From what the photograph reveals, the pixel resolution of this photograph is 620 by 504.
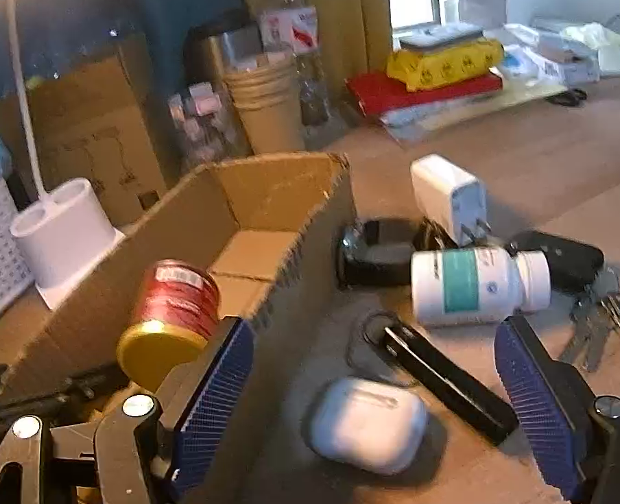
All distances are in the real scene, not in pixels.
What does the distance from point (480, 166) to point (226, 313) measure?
25.7 centimetres

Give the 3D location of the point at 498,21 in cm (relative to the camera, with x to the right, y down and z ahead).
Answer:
(101.9, -127.1, 192.3)

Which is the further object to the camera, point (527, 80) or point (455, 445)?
point (527, 80)

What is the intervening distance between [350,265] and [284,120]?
0.671 feet

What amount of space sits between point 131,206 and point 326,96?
258 millimetres

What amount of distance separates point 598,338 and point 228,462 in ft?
0.670

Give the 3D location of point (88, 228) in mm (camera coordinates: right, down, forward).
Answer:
(-203, -16, 348)

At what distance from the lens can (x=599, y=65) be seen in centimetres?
44.9

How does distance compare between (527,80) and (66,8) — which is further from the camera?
(527,80)

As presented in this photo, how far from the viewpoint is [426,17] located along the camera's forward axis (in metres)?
2.042

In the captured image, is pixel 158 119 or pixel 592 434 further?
pixel 158 119

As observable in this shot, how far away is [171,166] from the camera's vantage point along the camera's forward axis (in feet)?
1.452

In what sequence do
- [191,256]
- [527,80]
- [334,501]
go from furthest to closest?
[527,80]
[191,256]
[334,501]

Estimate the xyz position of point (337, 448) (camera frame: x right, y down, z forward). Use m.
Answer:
(0.010, 0.091, 0.181)

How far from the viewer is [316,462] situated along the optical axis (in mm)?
192

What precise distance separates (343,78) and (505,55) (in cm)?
22.7

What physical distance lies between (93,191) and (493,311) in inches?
13.57

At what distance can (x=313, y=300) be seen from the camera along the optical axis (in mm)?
241

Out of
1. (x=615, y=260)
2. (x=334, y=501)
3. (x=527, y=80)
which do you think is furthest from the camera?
(x=527, y=80)

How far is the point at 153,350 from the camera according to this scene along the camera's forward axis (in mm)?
210

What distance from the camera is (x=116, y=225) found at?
42.1 cm

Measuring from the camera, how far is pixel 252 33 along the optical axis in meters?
0.420

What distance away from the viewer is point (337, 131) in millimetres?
494
